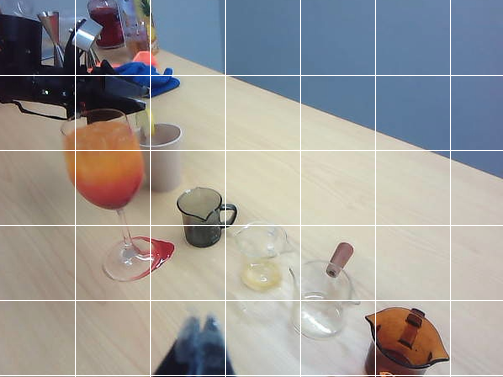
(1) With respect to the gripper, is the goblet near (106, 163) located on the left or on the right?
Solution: left
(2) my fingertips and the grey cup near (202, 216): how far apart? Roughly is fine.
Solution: 40 cm
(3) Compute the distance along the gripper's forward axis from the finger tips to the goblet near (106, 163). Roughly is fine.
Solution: 27 cm
